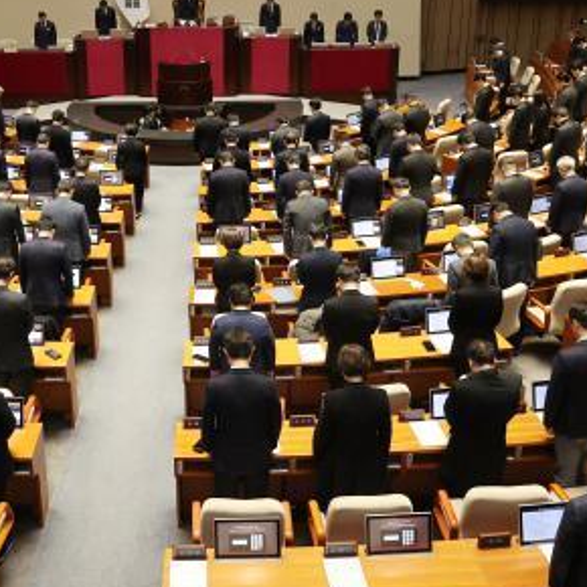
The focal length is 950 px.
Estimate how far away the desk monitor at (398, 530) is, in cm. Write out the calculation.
Edge pixels: (364, 534), (432, 530)
Physical span ≈ 33.7 cm
Span in pixels = √((432 − 364)² + (534 − 530)²) = 68 px
Depth = focal length × physical span / span in pixels = 950 × 33.7 / 68 = 470.8 cm
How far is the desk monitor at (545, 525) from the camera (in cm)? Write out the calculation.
Edge pixels: (518, 517), (562, 517)
Physical span ≈ 22.2 cm
Span in pixels = 562 − 518 = 44 px
Depth = focal length × physical span / span in pixels = 950 × 22.2 / 44 = 479.3 cm
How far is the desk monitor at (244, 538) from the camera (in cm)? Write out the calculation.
Edge pixels: (213, 538), (283, 537)
Physical span ≈ 34.8 cm
Span in pixels = √((283 − 213)² + (538 − 537)²) = 70 px
Depth = focal length × physical span / span in pixels = 950 × 34.8 / 70 = 472.3 cm
